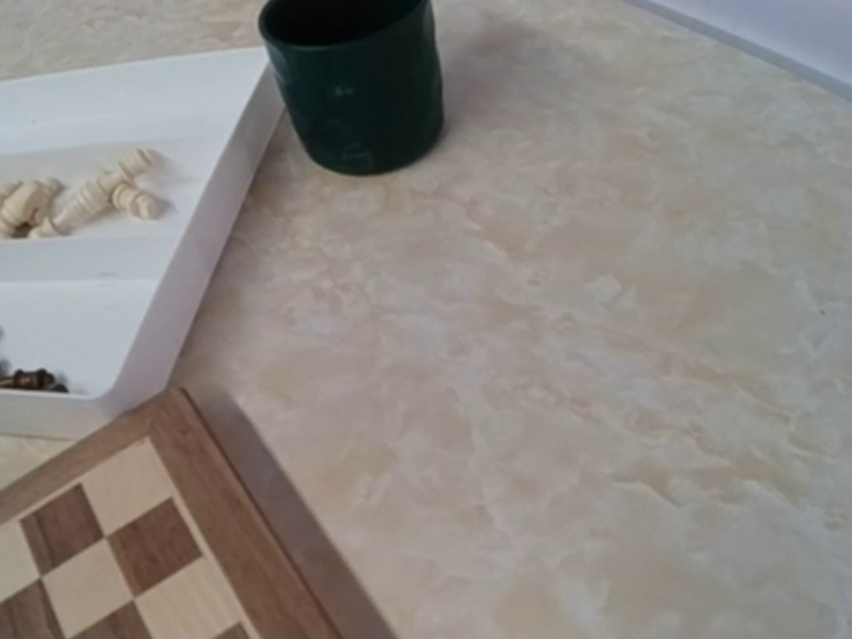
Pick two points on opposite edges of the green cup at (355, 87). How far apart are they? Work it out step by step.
Real size ~ 8.4 cm
Opposite edges: (279, 87), (440, 87)
Size in pixels = 440 - 279 = 161 px
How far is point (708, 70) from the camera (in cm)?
43.7
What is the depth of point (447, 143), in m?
0.444
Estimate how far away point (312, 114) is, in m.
0.416
